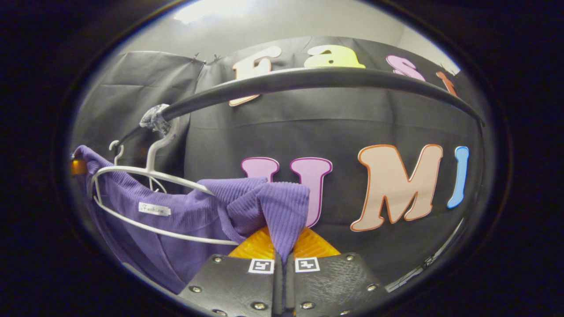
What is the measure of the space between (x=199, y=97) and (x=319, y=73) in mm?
97

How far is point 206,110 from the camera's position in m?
0.543

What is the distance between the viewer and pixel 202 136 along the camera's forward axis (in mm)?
532

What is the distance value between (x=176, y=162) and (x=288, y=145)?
1.665 feet

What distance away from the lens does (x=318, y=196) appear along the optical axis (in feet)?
1.274

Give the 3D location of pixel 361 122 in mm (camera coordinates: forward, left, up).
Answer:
(353, -227, 133)

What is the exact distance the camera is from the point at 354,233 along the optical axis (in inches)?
14.04

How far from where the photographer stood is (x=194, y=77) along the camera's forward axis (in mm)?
557

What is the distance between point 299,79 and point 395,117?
42.1cm

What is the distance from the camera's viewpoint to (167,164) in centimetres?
46.1

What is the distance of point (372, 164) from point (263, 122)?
37.4 cm

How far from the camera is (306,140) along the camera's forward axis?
40.8 centimetres

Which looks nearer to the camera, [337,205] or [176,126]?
[176,126]

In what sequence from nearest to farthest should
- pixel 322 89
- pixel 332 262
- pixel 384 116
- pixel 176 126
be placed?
1. pixel 332 262
2. pixel 176 126
3. pixel 384 116
4. pixel 322 89

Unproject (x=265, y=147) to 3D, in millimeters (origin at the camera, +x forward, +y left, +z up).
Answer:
(456, 57, 56)

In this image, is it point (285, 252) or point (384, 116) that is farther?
point (384, 116)

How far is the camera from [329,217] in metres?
0.383

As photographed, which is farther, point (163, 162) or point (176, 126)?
point (163, 162)

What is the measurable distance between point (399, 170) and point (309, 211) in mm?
306

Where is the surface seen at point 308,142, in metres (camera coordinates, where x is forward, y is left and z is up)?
(0.406, -0.075, 0.066)

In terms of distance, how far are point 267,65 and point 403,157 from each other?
64.7cm

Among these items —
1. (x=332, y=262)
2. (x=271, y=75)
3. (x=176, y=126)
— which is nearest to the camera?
(x=332, y=262)

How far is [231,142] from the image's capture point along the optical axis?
0.505 metres
